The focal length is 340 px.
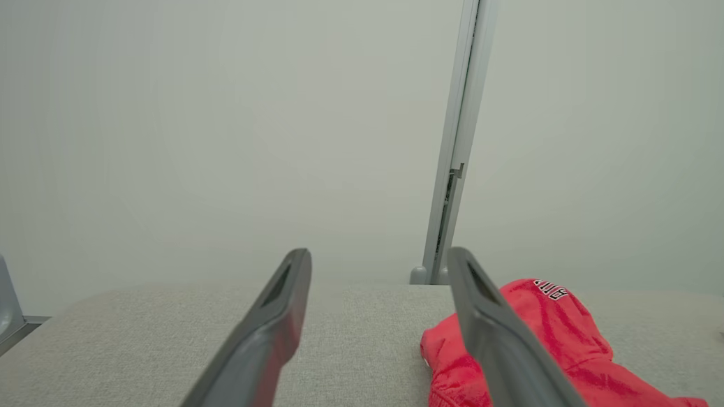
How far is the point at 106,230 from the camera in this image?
792mm

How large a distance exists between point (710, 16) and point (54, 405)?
1284 mm

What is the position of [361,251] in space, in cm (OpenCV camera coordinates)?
(-0.1, 11.9, 84.1)

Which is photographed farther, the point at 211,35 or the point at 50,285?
the point at 50,285

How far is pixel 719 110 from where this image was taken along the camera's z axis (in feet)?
2.569

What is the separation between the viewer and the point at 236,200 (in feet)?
2.589

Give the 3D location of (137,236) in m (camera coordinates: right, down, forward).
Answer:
(-0.509, 0.075, 0.801)

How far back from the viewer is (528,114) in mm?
765

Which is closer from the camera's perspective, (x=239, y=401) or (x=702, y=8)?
(x=239, y=401)

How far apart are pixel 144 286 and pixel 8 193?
1.803 ft

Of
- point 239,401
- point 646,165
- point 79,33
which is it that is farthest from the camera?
point 646,165

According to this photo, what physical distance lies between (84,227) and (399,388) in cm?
82.5

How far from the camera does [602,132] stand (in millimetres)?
785

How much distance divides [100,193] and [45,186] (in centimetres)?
11.4

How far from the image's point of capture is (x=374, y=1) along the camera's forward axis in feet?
2.268

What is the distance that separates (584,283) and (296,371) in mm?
907

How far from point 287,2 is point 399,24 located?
21.7 cm

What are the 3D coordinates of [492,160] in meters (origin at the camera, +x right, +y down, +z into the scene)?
(0.305, -0.100, 0.793)

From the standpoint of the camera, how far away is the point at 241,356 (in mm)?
67

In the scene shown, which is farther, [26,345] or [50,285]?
[50,285]

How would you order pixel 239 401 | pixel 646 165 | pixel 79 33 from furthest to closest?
pixel 646 165 → pixel 79 33 → pixel 239 401

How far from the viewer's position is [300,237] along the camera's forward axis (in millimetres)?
820

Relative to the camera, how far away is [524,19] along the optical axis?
0.711 meters
